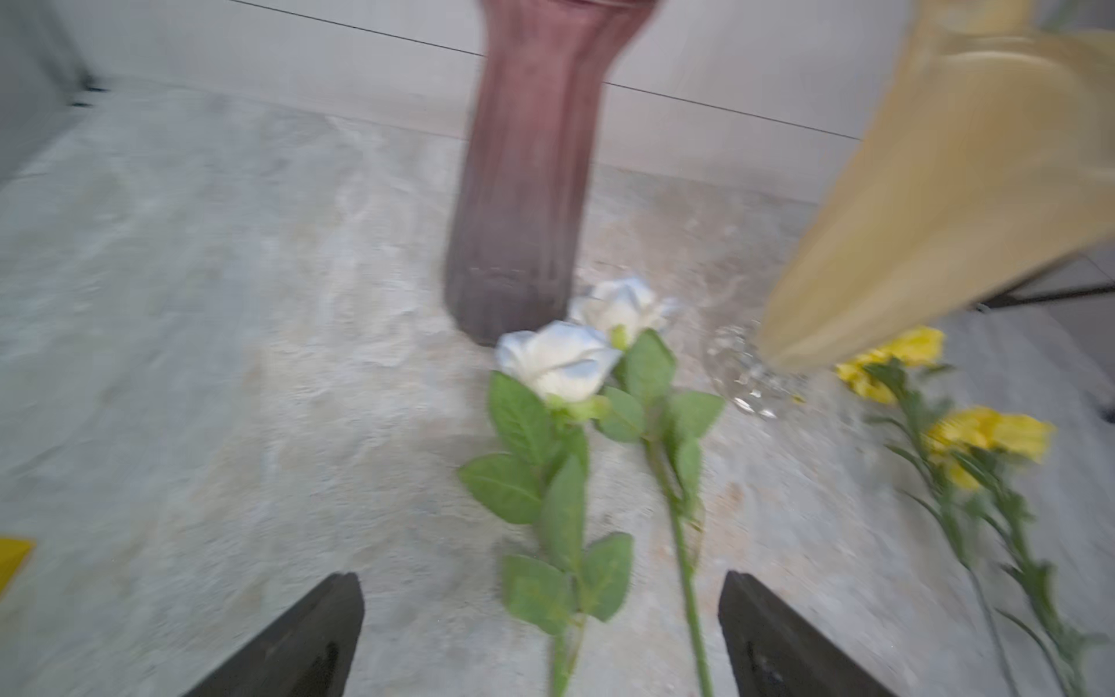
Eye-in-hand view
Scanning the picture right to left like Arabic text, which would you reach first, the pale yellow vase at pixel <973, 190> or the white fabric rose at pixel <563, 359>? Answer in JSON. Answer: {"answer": "the pale yellow vase"}
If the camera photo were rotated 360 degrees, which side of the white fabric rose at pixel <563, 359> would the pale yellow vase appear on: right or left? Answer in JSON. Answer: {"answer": "right"}
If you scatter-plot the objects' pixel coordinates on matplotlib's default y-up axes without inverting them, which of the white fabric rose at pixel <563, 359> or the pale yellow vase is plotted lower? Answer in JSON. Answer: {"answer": "the pale yellow vase"}
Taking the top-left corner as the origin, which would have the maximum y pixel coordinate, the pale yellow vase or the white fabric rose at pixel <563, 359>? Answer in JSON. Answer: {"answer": "the white fabric rose"}
